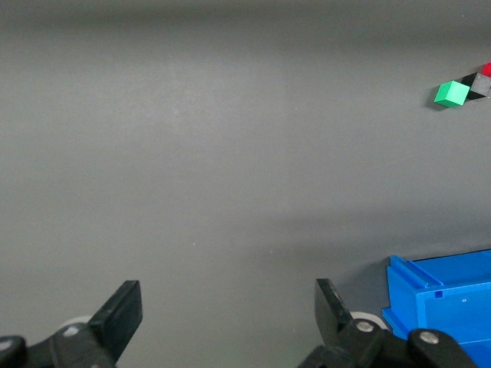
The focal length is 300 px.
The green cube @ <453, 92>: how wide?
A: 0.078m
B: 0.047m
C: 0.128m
B
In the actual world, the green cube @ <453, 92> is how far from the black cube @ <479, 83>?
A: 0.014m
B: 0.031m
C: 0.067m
C
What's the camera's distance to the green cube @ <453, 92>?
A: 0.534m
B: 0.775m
A
